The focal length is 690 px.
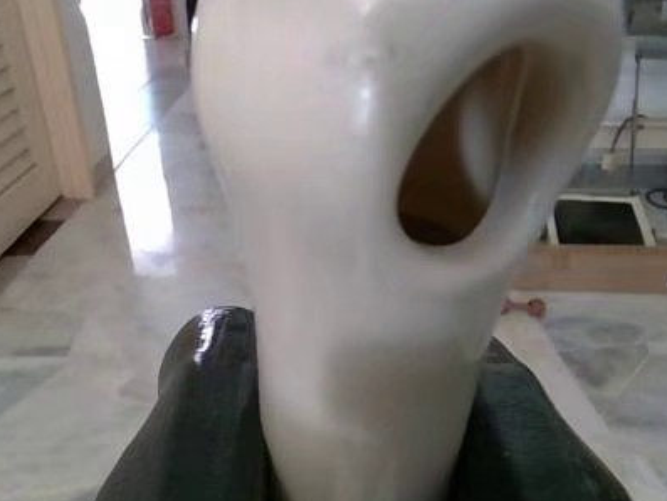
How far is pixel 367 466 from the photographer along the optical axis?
0.062 meters

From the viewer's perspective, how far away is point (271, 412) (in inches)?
2.52

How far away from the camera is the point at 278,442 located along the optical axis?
0.065 m

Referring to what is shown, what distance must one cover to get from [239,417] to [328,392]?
1.2cm

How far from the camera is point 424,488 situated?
0.220 feet

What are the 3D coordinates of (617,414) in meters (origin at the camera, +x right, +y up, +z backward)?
(0.475, -0.276, -1.164)

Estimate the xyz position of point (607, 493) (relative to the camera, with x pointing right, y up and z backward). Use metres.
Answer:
(0.026, -0.023, -0.065)

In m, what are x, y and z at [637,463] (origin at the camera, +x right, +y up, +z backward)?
(0.467, -0.328, -1.065)

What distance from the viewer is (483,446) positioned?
0.235ft

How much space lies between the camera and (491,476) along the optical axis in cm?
6.8

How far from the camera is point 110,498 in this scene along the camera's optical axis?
0.064 meters

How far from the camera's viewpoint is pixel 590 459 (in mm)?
69

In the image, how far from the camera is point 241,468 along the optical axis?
2.40 inches
